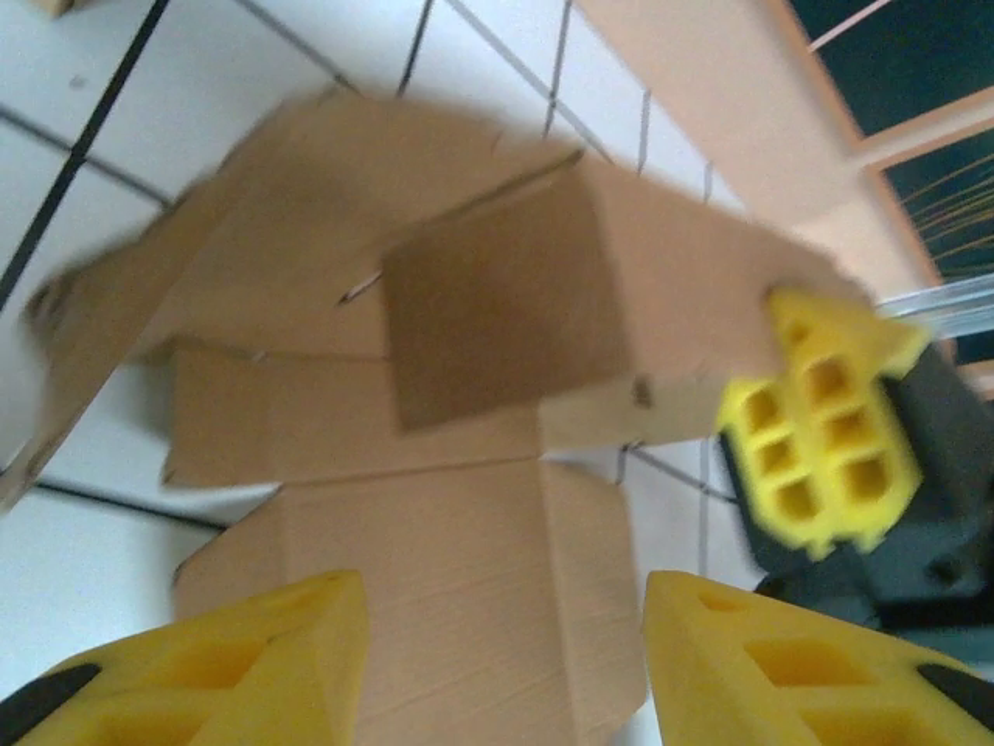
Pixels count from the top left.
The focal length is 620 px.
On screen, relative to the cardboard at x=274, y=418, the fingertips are lower.
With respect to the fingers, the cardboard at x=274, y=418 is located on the left.
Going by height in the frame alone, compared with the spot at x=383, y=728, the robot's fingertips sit higher.
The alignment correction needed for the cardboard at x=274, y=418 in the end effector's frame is 0.082 m to the left and 0.041 m down.
